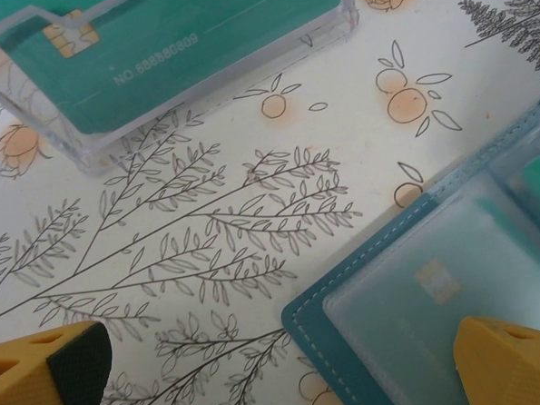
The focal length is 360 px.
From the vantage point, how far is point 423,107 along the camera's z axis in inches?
4.50

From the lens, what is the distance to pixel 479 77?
0.114 m

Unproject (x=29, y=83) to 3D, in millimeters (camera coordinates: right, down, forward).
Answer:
(-87, -43, 129)

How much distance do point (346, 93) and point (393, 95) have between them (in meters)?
0.015

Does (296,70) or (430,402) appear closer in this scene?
(430,402)

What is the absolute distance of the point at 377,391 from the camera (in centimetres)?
9.9

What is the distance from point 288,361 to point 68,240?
0.268 ft

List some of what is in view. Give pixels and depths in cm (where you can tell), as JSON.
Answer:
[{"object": "teal card", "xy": [196, 41], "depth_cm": 10.4}, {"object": "clear case", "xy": [87, 136]}, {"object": "pale chip card", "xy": [436, 281], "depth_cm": 9.8}]

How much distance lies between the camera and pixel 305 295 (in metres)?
0.107

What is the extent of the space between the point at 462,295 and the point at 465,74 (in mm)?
70

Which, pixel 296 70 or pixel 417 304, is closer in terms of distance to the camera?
pixel 417 304

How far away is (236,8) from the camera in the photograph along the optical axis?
10.1cm

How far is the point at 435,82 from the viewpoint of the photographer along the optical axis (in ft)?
0.379

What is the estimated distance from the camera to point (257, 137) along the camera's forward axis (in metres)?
0.118

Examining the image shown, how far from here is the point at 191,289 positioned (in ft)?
0.368

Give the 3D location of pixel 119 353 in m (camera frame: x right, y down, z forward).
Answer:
(-0.047, 0.047, 0.111)

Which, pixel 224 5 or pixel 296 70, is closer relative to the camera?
pixel 224 5

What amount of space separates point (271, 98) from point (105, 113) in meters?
0.053
